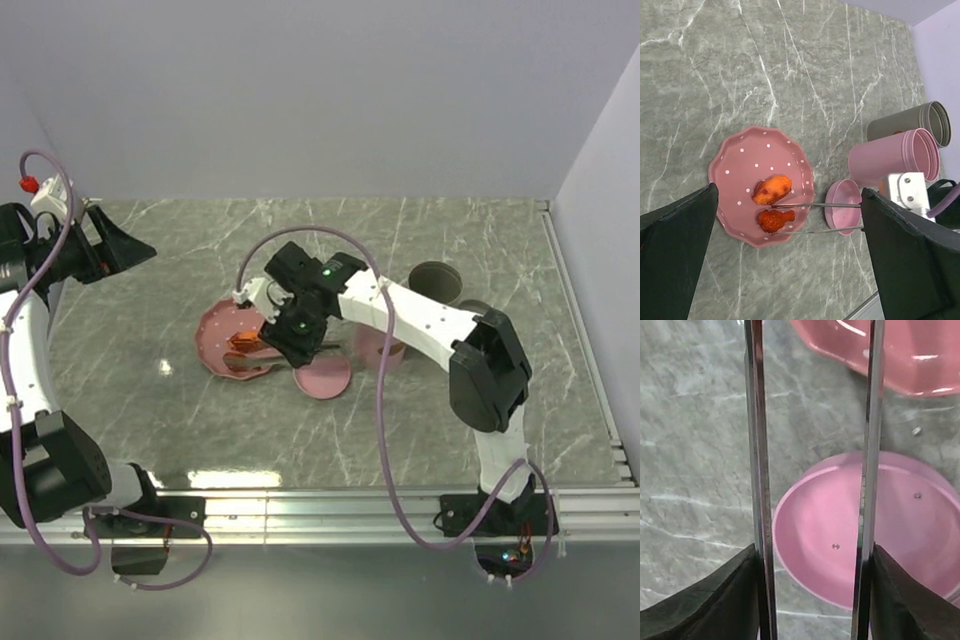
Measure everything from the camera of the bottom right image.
How far is point (828, 518) from where the picture was taken? Report lengths in m. Leave out the unit.
0.244
Find the real distance, not the image one, between point (866, 321) and point (815, 349). Report lengths in m. Leave out the unit.
0.030
Tell me the distance from the viewpoint to point (801, 628). Report lengths in m. Leave out the unit.
0.291
For point (729, 552) and point (815, 349), which is farther from the camera?
point (729, 552)
Which sits in front relative to the camera, point (866, 321) or point (677, 467)?
point (866, 321)
Depth of point (952, 404) from the viewer? Report lengths in m. Leave out the unit.
0.212
Any idea how far point (801, 628) is from point (729, 552)? Report lengths in m. Leave out the unit.
0.079
